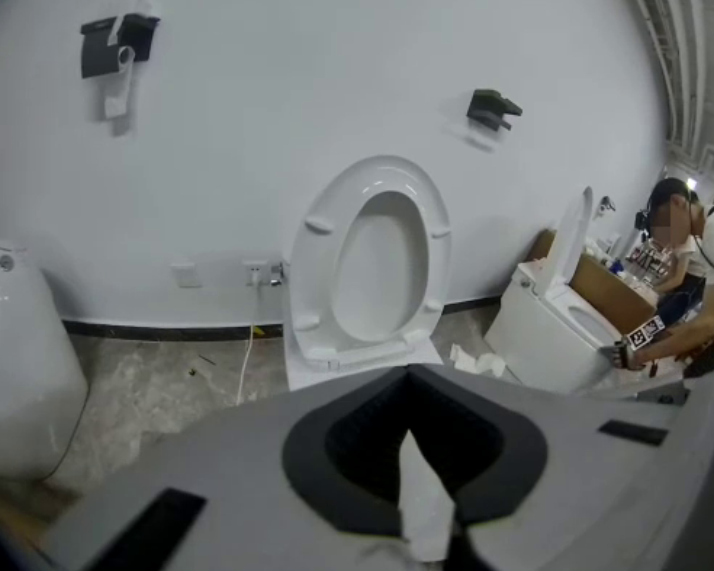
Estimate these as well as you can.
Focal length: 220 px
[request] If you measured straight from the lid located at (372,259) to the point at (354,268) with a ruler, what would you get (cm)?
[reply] 4.2cm
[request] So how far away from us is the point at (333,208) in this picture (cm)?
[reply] 34.6cm
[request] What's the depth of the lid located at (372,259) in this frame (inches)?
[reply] 18.3in
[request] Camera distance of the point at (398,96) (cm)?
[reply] 47.4cm
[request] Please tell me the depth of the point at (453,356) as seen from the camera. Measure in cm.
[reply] 100.6cm
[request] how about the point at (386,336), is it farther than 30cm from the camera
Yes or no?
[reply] yes
